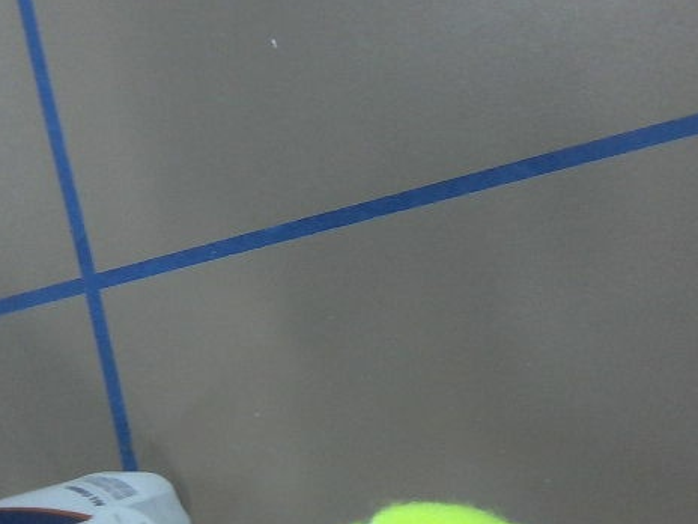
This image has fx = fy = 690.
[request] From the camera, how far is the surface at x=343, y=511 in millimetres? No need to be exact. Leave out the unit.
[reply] 391
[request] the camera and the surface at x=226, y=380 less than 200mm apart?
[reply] No.
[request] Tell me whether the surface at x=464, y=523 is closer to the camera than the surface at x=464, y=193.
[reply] Yes.
